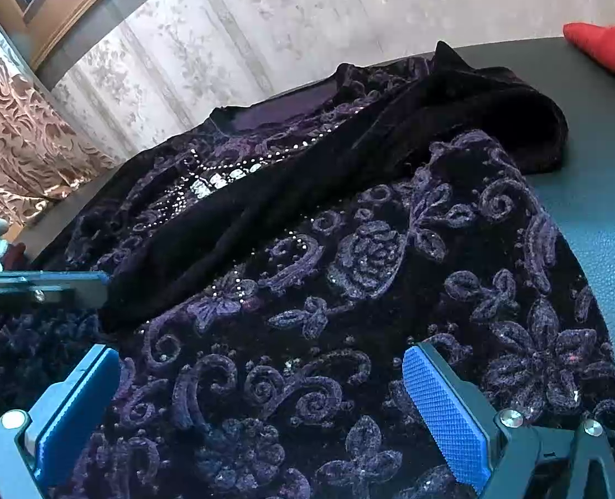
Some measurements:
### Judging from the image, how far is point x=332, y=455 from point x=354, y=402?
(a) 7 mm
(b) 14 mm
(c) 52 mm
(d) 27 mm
(d) 27 mm

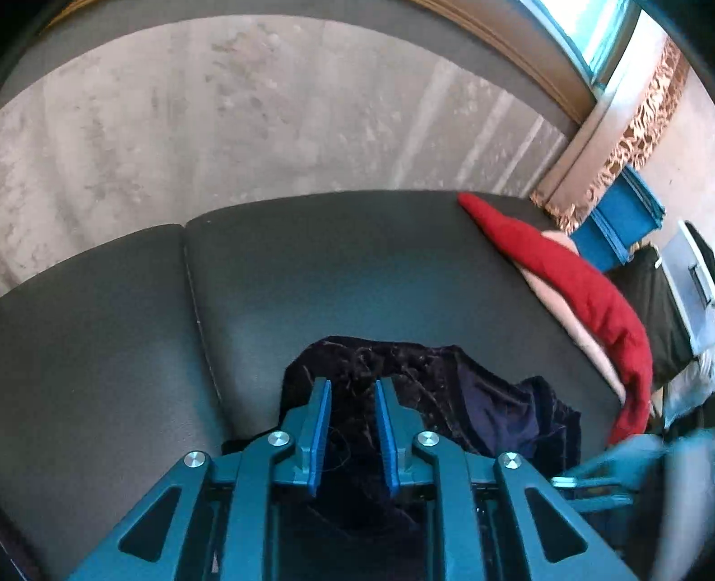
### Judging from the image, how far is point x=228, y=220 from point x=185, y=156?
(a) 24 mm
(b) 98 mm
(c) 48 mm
(b) 98 mm

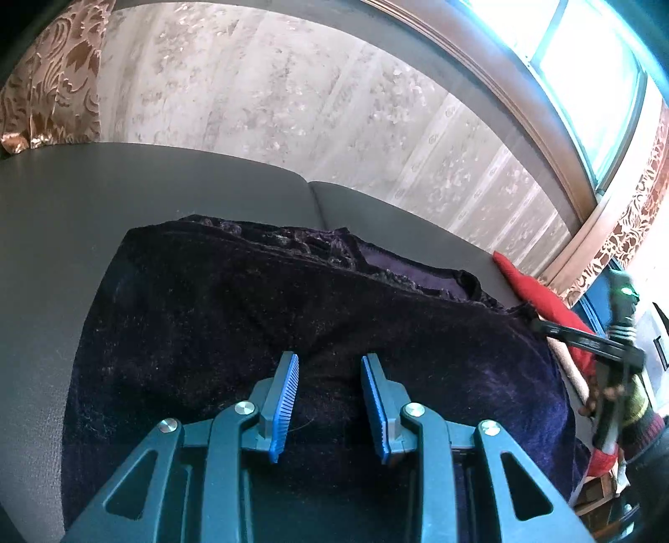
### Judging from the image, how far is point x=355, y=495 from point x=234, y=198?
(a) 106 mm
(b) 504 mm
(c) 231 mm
(c) 231 mm

